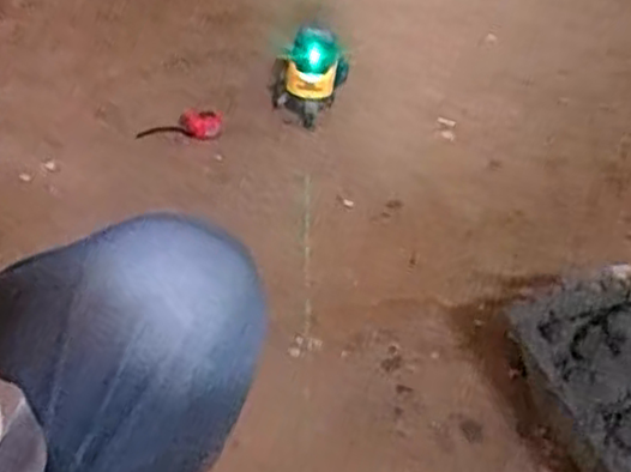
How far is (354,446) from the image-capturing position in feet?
3.411

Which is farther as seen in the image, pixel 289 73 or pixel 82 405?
pixel 289 73

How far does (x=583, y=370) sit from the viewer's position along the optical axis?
986mm

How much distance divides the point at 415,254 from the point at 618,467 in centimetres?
51.0

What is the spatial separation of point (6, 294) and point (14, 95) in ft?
4.049

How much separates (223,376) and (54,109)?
120.7 cm

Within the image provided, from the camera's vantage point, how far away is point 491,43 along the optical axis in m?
1.773

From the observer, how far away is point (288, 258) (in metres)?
1.292

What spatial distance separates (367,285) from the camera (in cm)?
128.7

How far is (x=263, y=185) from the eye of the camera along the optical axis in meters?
1.462

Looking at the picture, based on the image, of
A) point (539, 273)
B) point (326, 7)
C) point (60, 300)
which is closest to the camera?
point (60, 300)

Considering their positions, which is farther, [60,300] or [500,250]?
[500,250]

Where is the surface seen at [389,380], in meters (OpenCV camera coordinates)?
(0.095, 0.187, 1.130)

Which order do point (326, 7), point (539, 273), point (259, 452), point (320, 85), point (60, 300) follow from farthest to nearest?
point (326, 7) → point (320, 85) → point (539, 273) → point (259, 452) → point (60, 300)

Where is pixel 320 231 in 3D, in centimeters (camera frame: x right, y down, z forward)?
(0.8, -0.7, 139.7)

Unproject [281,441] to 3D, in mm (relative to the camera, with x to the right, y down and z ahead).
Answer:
(-41, 242, 1027)

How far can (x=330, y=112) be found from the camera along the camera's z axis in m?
1.507

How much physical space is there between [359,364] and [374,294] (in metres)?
0.149

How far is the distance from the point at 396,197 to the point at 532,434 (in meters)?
0.463

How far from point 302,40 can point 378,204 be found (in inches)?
13.84

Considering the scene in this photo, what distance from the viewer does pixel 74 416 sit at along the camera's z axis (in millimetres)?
497

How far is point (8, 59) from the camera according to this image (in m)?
1.701

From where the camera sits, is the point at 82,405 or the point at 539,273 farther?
the point at 539,273
